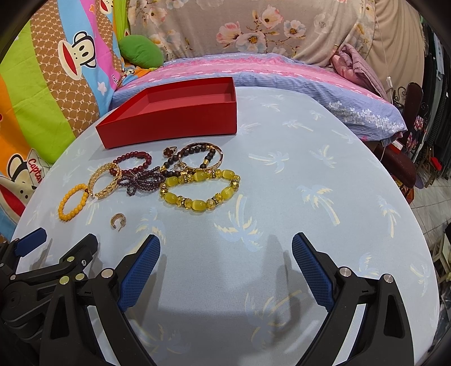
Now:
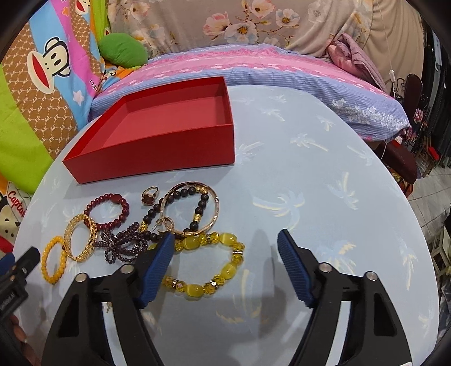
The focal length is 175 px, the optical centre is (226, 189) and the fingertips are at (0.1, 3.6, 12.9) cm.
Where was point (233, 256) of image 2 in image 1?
[231, 183]
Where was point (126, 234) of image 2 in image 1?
[147, 174]
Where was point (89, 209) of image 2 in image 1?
[115, 162]
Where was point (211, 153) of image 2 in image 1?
[218, 124]
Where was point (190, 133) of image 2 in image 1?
[204, 107]
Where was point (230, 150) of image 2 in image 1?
[233, 122]
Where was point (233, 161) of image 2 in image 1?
[235, 132]
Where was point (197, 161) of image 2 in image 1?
[207, 130]
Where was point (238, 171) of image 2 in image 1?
[239, 139]
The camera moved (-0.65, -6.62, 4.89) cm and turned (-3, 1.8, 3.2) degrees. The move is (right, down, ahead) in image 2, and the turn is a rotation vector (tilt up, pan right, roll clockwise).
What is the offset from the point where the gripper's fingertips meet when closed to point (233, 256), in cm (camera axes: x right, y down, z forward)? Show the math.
Match in image 1: (231, 183)
Lens distortion: small
With the camera's turn undone = (231, 183) rotated by (3, -1.8, -3.2) degrees = (225, 174)
Shift in y = 174 - 256 = -82 px
Pixels from centre = 174 - 189 = -15 px
Depth = (focal length * move down - pixels from centre * move ahead) / shift = (175 * (-6.62) - (-15) * 4.89) / (-82) = (-1158.5 - (-73.35)) / (-82) = -1085.15 / (-82) = 13.2 cm
Right of the camera ~ 0.5 cm
Down from the camera ~ 5.3 cm
From the fingertips = (right, down, depth) - fingertips = (0.5, 5.3, 13.2) - (0.1, 3.6, 12.9) = (0.4, 1.7, 0.3) cm
Between the fingers? maybe
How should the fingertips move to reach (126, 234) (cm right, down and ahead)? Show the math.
Match in image 1: (147, 174)
Lens distortion: too large to triangulate
Depth by eye ~ 13.5 cm
Right of the camera ~ -9.0 cm
Down from the camera ~ 4.0 cm
From the fingertips = (right, down, depth) - fingertips = (-9.0, 4.0, 13.5) - (0.1, 3.6, 12.9) = (-9.1, 0.4, 0.6) cm
Between the fingers? no
